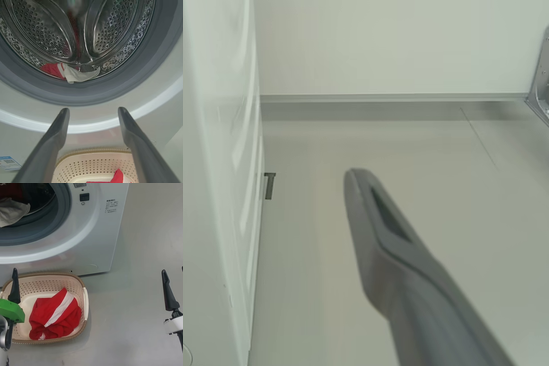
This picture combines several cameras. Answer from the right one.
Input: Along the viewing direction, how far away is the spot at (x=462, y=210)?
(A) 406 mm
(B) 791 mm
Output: (B)
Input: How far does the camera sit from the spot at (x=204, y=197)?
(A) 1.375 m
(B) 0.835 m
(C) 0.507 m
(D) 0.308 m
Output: (D)
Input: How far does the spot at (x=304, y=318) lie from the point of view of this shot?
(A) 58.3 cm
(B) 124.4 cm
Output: (A)
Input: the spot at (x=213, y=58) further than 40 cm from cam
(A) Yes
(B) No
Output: (B)
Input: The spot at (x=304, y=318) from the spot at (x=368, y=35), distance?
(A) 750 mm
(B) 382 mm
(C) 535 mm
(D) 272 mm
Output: (C)
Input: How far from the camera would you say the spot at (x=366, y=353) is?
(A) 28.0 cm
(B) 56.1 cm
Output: (B)
